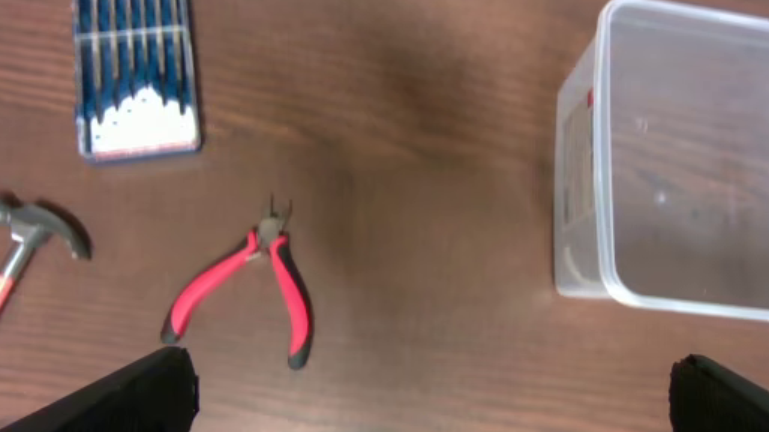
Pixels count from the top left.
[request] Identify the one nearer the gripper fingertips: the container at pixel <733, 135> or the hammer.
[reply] the hammer
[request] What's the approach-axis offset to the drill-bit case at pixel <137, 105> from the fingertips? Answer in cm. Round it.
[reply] 25 centimeters
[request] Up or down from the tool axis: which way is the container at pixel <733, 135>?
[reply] down
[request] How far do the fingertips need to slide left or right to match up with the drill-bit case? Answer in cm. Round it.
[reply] left by 20 centimeters
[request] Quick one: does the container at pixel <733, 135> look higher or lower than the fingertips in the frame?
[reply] higher
